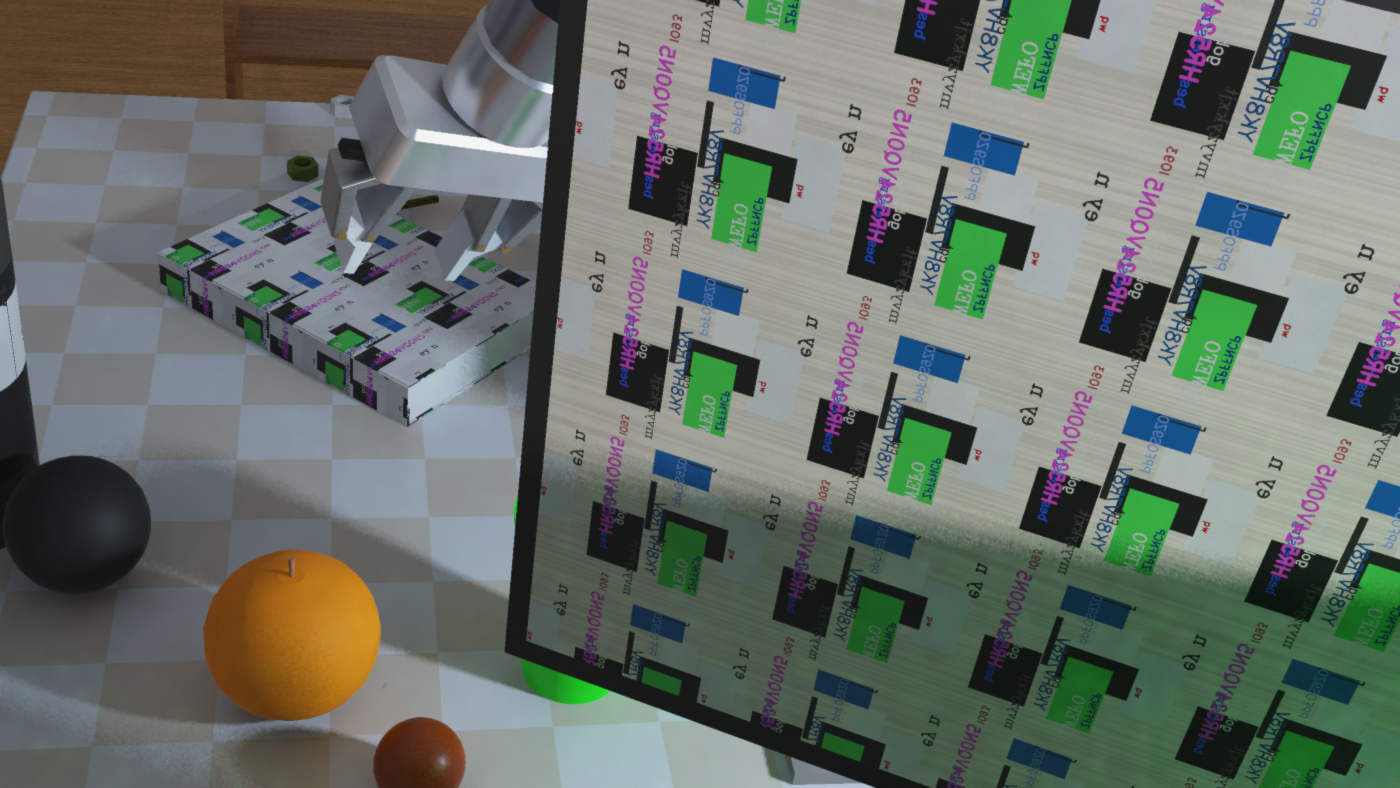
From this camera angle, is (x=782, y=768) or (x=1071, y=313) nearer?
(x=1071, y=313)

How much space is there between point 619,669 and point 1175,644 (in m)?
0.210

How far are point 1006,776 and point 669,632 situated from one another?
133 millimetres

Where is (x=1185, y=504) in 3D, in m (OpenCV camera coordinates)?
(0.150, 0.034, 0.493)

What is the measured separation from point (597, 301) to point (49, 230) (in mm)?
648

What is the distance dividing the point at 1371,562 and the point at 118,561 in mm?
552

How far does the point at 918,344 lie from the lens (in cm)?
49.7

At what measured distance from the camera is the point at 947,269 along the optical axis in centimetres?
48.0

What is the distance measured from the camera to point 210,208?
3.583 ft

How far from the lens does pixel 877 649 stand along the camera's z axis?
566mm

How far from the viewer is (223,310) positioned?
97.4 cm

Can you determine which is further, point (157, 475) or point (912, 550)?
point (157, 475)

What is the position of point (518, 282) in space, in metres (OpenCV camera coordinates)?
(-0.115, -0.071, 1.013)

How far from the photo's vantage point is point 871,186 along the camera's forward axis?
47.5 centimetres

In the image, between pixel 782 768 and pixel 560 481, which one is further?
pixel 782 768

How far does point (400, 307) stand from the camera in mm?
971

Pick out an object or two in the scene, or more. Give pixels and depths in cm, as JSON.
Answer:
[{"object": "ball", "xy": [419, 756], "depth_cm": 67.9}, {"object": "nut", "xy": [341, 106], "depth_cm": 122.1}]

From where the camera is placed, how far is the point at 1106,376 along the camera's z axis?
1.576 feet
